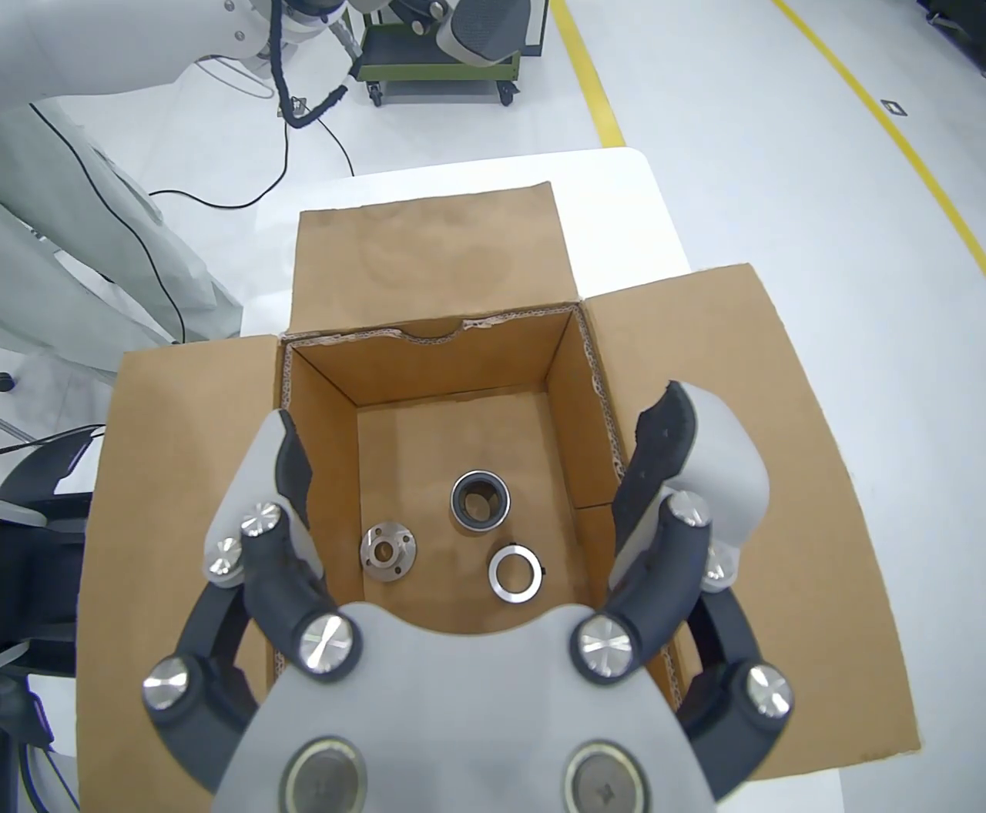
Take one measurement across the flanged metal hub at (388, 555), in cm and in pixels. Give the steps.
True size ≈ 5.7 cm
Opposite edges: (388, 521), (388, 582)
Size in the image = 582 − 521 = 61 px
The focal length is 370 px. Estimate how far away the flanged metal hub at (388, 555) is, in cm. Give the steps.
Distance from the camera = focal length × true size / size in the image = 370 × 5.7 / 61 = 34.6 cm
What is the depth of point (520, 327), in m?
0.299
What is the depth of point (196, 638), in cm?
7.0
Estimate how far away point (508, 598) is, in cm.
33.7
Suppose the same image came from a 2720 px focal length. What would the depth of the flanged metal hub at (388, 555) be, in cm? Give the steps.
Distance from the camera = focal length × true size / size in the image = 2720 × 5.7 / 61 = 254.2 cm
